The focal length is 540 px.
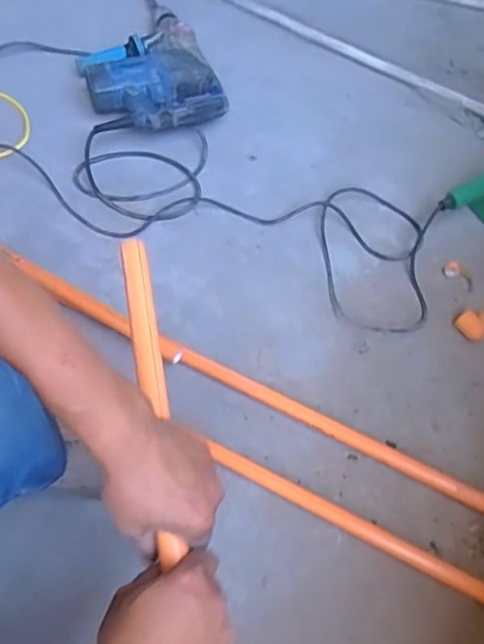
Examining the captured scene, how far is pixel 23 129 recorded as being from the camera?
114.4 centimetres

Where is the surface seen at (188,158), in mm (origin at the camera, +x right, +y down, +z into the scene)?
(-104, -310, 1122)

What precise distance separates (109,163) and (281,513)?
0.759 m

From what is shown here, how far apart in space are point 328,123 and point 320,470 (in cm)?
75.3

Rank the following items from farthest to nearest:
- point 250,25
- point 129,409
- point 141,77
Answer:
point 250,25 → point 141,77 → point 129,409

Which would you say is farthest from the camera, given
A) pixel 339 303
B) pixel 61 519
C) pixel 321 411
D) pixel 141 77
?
pixel 141 77

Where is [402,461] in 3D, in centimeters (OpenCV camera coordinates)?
(24.2, 21.2, 78.8)

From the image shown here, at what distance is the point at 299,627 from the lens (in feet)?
2.137

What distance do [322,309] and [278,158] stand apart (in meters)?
0.386

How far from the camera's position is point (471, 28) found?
55.46 inches

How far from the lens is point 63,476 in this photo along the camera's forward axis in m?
0.686

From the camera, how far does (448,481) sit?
2.525ft

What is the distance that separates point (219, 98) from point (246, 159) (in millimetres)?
118

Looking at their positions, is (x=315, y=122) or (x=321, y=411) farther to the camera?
(x=315, y=122)

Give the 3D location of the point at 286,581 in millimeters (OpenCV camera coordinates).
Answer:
(61, 353, 686)

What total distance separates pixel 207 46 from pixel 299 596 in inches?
46.31

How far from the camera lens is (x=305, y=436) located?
80.6cm

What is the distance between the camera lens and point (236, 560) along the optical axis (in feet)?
2.303

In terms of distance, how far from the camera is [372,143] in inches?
46.27

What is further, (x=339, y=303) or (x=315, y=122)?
(x=315, y=122)

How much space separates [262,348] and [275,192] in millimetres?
358

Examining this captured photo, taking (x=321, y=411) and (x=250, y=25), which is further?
(x=250, y=25)

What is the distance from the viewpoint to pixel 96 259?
0.991 meters
